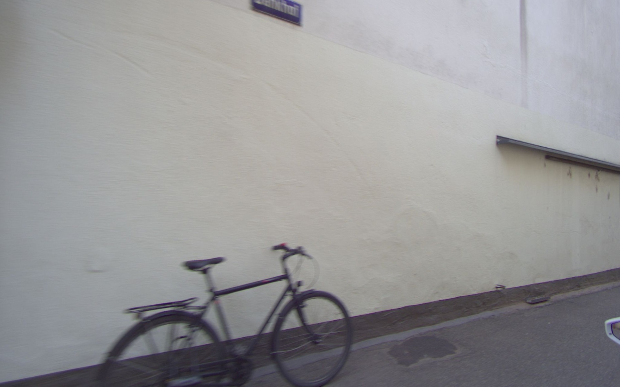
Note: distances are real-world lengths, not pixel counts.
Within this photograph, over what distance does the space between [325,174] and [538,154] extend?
4.08 metres

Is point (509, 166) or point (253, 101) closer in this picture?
point (253, 101)

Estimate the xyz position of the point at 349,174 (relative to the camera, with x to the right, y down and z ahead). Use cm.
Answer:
(37, -21, 319)

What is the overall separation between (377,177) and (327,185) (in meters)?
0.63

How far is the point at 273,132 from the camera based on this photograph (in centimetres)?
275

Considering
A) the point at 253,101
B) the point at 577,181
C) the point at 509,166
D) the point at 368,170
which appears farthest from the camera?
the point at 577,181

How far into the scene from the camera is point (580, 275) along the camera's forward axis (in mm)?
5973

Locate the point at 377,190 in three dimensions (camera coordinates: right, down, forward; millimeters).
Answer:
(687, -59, 3376)

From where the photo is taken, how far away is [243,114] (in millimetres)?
2615

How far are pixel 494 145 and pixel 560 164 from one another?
195 cm

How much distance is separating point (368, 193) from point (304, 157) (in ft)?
2.71

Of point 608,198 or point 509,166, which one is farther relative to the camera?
point 608,198

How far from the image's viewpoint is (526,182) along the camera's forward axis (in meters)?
4.93

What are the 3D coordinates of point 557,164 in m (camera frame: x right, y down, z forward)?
(4.17, -0.51, 5.41)

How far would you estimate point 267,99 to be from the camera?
272 cm

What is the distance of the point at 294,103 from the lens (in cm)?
286

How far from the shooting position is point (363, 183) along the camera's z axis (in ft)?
10.7

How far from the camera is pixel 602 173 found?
640 cm

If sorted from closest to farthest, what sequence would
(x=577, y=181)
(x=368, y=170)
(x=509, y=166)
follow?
(x=368, y=170)
(x=509, y=166)
(x=577, y=181)

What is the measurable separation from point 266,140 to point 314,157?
0.51m

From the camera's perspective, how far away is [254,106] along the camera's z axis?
8.77ft

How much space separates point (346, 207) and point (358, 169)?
0.39 m
